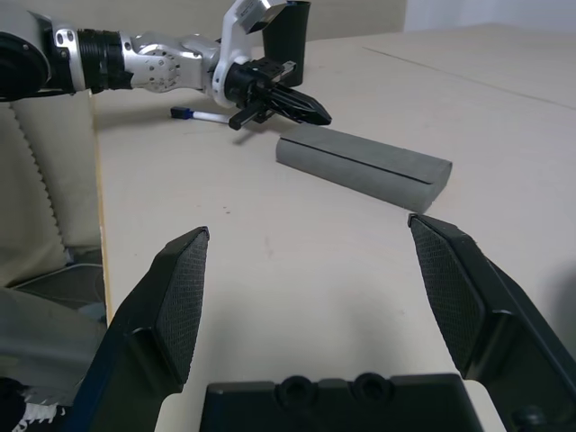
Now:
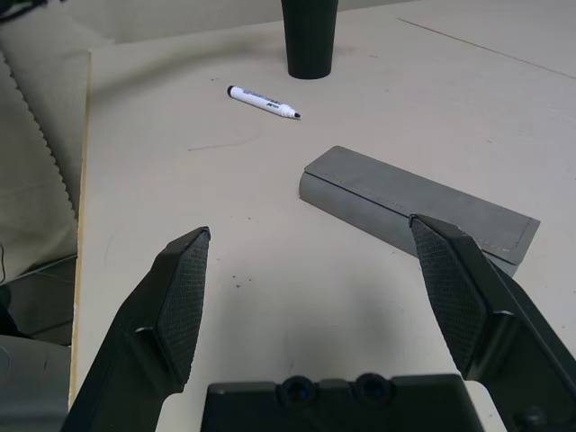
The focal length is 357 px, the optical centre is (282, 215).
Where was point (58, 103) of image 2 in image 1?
[49, 123]
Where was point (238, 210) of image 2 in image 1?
[228, 170]
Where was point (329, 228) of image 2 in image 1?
[302, 180]
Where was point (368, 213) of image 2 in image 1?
[331, 164]
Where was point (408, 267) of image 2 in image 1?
[362, 203]
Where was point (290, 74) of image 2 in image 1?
hidden
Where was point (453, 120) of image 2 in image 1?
[400, 114]
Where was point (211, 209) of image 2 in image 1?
[207, 170]
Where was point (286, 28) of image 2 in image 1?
[264, 45]
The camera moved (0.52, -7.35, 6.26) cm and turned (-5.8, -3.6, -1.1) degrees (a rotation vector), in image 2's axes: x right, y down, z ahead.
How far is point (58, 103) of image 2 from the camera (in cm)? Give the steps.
In image 1: (49, 123)
Lens distortion: small
With the camera's turn undone = (49, 123) rotated by (5.8, 3.6, 1.1) degrees = (75, 83)
Disparity in y = 83 - 103 = -20 px
Pixels from centre = 83 - 215 = -132 px
Depth = (focal length × move down - pixels from centre × move ahead) / disparity = (357 × (-7.35) - (-132) × 6.26) / (-20) = (-2623.95 - (-826.32)) / (-20) = -1797.63 / (-20) = 89.9 cm
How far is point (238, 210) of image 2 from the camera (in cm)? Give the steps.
In image 1: (228, 170)
Lens distortion: small
With the camera's turn undone = (228, 170) rotated by (5.8, 3.6, 1.1) degrees = (251, 132)
Disparity in y = 132 - 210 = -78 px
Pixels from centre = 132 - 215 = -83 px
Depth = (focal length × move down - pixels from centre × move ahead) / disparity = (357 × (-7.35) - (-83) × 6.26) / (-78) = (-2623.95 - (-519.58)) / (-78) = -2104.37 / (-78) = 27.0 cm
